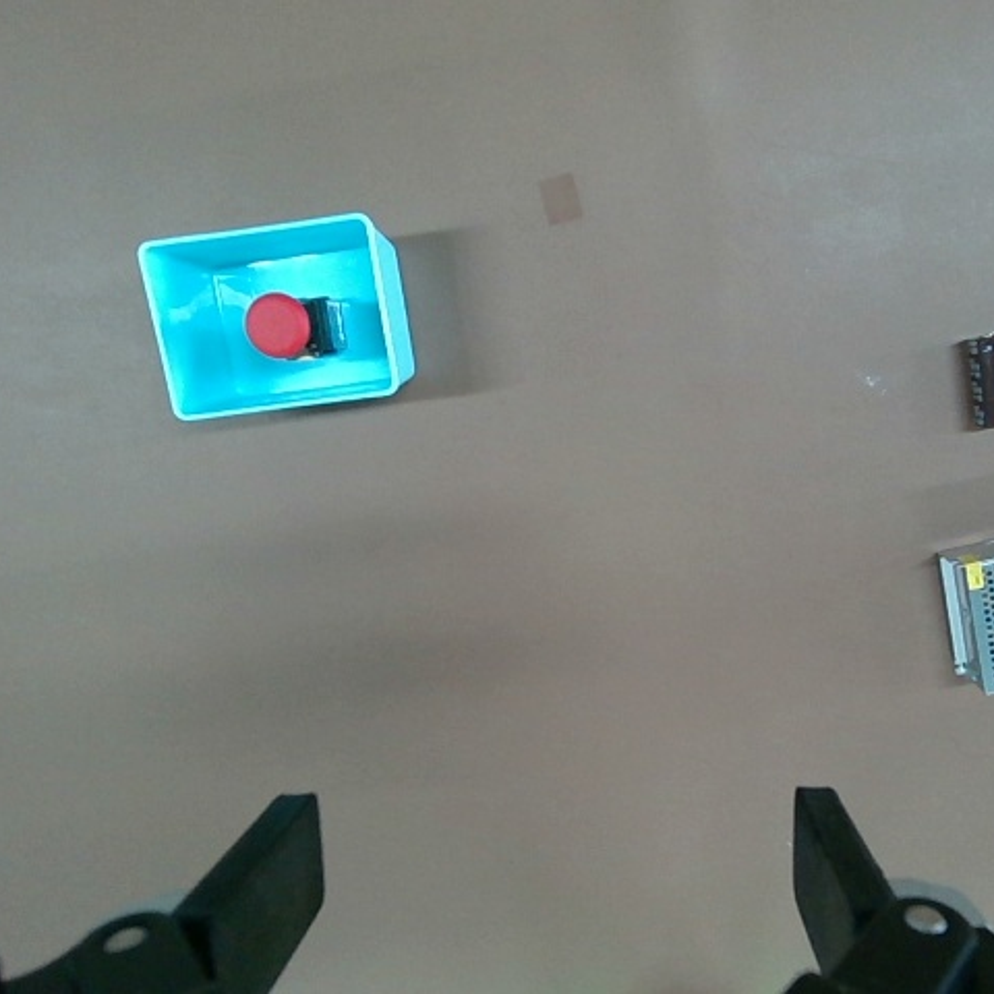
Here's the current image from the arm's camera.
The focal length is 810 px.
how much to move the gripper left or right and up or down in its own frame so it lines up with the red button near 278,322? left 19.1 centimeters / up 14.4 centimeters
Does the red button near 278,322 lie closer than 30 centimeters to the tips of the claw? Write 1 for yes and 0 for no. 0
